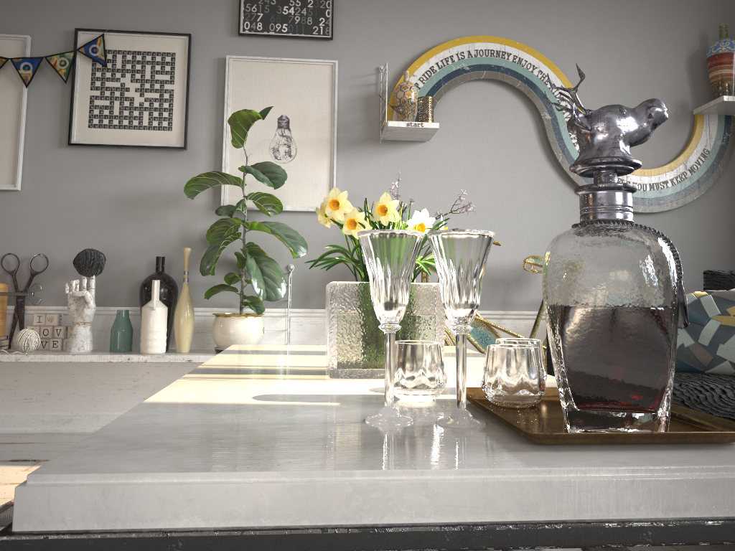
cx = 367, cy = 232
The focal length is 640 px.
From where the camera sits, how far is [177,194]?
10.5 feet

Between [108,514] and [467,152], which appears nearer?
[108,514]

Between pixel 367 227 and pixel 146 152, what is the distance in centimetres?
238

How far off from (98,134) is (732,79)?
3311 mm

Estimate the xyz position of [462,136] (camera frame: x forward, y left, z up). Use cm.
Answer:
(339, -51, 51)

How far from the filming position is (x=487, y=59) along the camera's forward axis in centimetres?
341

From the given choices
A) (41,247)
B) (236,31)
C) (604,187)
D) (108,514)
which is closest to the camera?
(108,514)

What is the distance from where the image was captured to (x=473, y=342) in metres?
3.07

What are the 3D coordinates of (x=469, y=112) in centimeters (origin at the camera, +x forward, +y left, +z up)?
(341, -54, 64)

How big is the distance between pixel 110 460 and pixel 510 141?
3096mm

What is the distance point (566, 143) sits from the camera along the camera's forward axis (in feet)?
11.2

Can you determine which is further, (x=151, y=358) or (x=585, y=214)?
(x=151, y=358)

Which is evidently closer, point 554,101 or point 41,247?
point 41,247

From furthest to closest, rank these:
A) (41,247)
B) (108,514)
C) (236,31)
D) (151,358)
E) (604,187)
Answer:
(236,31), (41,247), (151,358), (604,187), (108,514)

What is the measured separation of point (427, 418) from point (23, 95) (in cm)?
312

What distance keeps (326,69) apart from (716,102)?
6.70 ft

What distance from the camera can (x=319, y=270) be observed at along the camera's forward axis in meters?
3.25

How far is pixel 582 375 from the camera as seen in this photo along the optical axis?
68cm

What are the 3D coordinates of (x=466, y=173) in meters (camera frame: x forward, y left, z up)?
(3.37, -0.52, 0.31)

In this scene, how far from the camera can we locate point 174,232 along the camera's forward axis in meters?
3.20

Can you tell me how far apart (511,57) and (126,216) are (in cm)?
217

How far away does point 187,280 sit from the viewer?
2965 mm

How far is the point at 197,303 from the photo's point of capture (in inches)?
125
